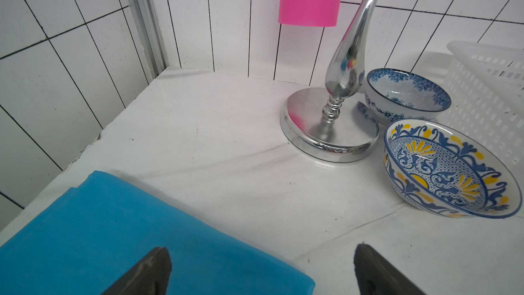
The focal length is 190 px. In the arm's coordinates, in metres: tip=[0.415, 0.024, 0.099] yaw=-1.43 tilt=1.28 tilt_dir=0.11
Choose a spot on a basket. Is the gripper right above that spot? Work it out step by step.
Basket: at (484, 79)
Going straight down, the gripper lands at: (244, 294)
Offset right in the picture ≈ 0.309 m
Offset up in the picture ≈ 0.206 m
Picture right, in the arm's axes = (cos(yaw), sin(yaw)) = (cos(-1.43), sin(-1.43)) = (0.140, -0.990)
Picture up, in the arm's axes = (-sin(yaw), cos(yaw)) = (0.990, 0.140)
Move = offset right · picture right + offset up · picture up = 0.309 · (0.140, -0.990) + 0.206 · (0.990, 0.140) = (0.247, -0.277) m
Goal = tip + move = (0.415, 0.024) + (0.247, -0.277) = (0.662, -0.253) m
Length of the move = √(0.247² + (-0.277)²) = 0.371 m
Lined up (within 0.02 m)? 0.371 ≥ 0.02, so no
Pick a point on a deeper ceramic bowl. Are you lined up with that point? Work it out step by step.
Deeper ceramic bowl: at (446, 175)
Going straight down, the gripper lands at: (244, 294)
Offset right in the picture ≈ 0.234 m
Offset up in the picture ≈ 0.106 m
Picture right, in the arm's axes = (cos(yaw), sin(yaw)) = (cos(-1.43), sin(-1.43)) = (0.140, -0.990)
Picture up, in the arm's axes = (-sin(yaw), cos(yaw)) = (0.990, 0.140)
Move = offset right · picture right + offset up · picture up = 0.234 · (0.140, -0.990) + 0.106 · (0.990, 0.140) = (0.138, -0.217) m
Goal = tip + move = (0.415, 0.024) + (0.138, -0.217) = (0.553, -0.193) m
Length of the move = √(0.138² + (-0.217)²) = 0.257 m
Lined up (within 0.02 m)? 0.257 ≥ 0.02, so no
